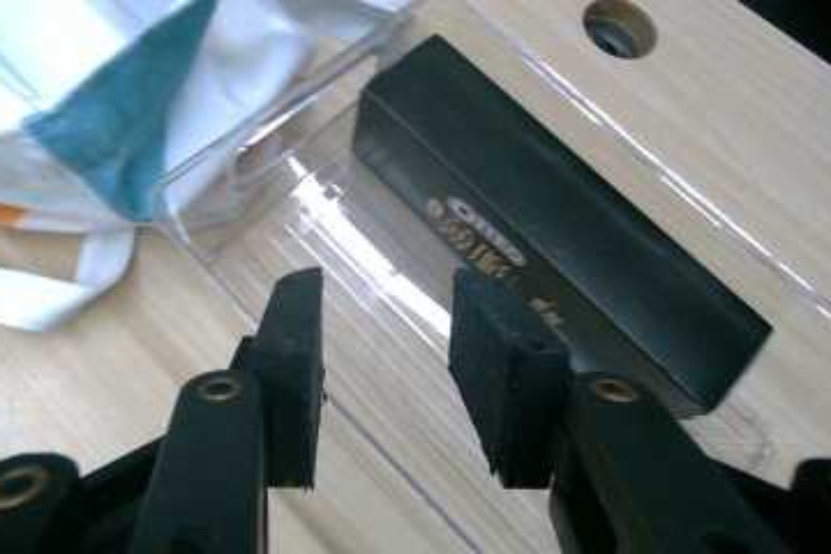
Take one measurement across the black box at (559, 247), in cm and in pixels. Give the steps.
Real size ≈ 18.4 cm
Edge pixels: (370, 81), (725, 394)
Apparent size = √((725 - 370)² + (394 - 81)²) = 473 px
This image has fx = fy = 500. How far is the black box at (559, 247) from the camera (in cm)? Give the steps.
Distance from the camera = focal length · real size / apparent size = 500 · 18.4 / 473 = 19.5 cm
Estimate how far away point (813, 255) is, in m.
0.28
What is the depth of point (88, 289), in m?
0.21
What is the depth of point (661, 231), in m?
0.20
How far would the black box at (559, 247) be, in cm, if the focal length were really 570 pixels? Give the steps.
Distance from the camera = focal length · real size / apparent size = 570 · 18.4 / 473 = 22.2 cm
